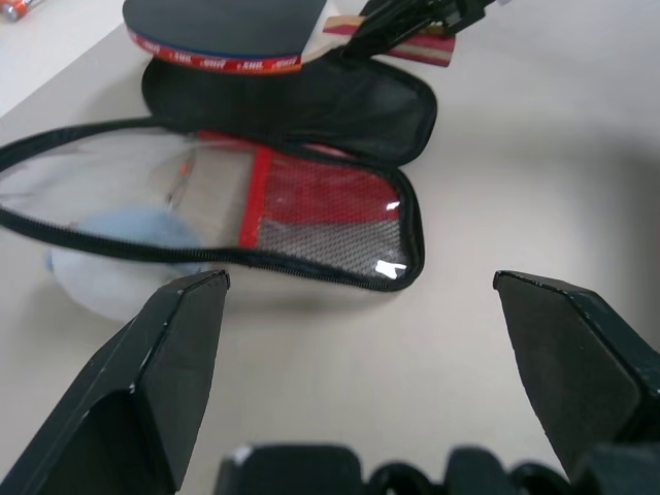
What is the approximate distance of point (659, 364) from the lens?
2.38 inches

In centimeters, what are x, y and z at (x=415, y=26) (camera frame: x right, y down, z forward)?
(5.7, -15.2, 27.5)

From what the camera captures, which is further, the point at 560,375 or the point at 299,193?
the point at 299,193

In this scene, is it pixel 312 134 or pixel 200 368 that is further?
pixel 312 134

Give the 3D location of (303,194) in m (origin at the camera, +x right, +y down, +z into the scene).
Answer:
(-0.019, -0.037, 0.277)

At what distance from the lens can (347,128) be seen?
0.31 meters

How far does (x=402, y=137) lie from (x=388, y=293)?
127 millimetres

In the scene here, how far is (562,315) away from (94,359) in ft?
0.27

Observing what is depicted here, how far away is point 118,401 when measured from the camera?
0.06 metres

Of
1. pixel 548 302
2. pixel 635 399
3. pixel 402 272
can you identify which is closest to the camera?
pixel 635 399

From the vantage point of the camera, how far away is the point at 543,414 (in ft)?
0.27

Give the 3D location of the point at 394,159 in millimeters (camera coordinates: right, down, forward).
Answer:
(46, -66, 297)

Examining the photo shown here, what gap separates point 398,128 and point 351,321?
159 mm

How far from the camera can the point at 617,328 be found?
0.219ft

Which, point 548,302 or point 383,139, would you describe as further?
point 383,139

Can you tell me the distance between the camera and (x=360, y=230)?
267 mm

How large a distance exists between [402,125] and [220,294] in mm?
252

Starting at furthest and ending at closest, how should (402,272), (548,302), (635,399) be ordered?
(402,272) > (548,302) > (635,399)

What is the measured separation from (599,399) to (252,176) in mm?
246

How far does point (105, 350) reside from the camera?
64 millimetres

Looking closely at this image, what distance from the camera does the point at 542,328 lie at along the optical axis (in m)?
0.08

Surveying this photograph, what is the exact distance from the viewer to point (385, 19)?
276 millimetres
